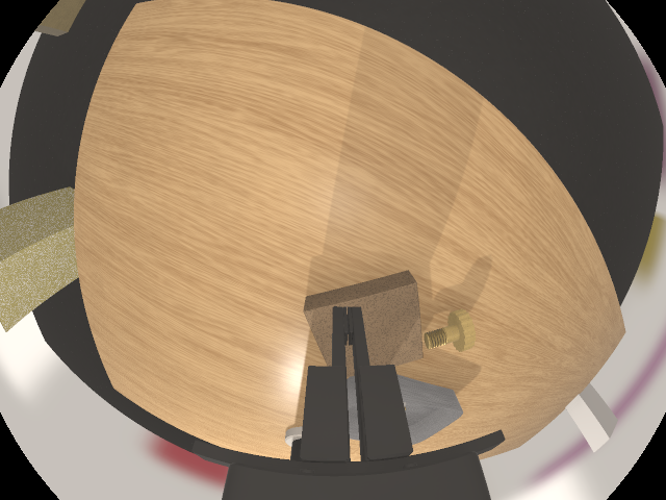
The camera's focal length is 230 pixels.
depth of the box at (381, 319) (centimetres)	20.7
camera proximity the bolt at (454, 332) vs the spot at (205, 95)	spot at (205, 95)
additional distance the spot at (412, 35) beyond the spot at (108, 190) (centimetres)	49.2
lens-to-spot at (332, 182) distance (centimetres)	19.1
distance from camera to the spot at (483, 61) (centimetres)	69.1
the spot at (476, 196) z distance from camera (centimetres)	19.4
